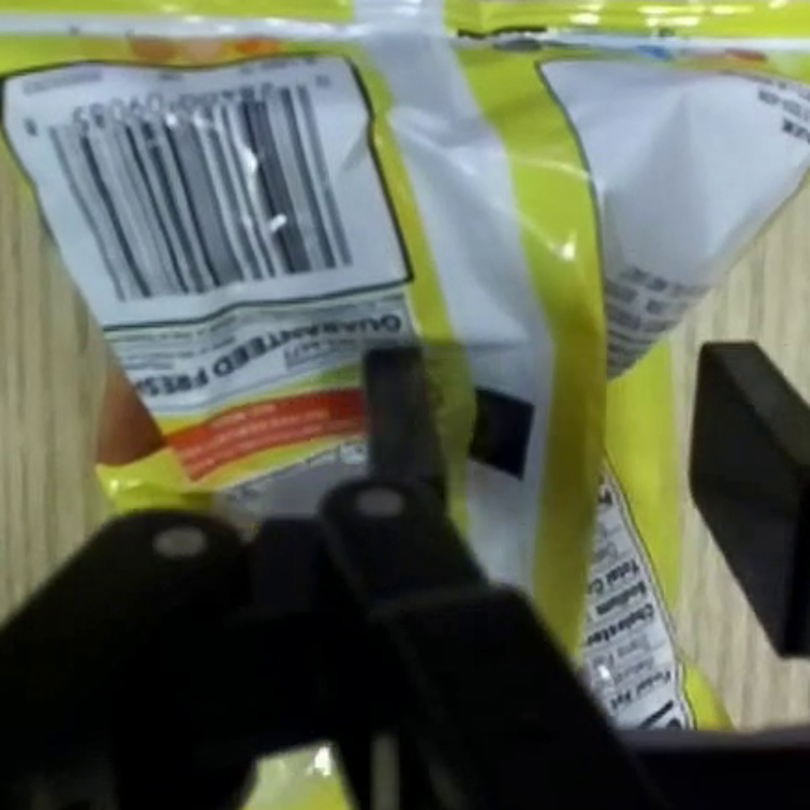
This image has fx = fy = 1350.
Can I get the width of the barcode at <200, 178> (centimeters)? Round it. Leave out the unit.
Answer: 3
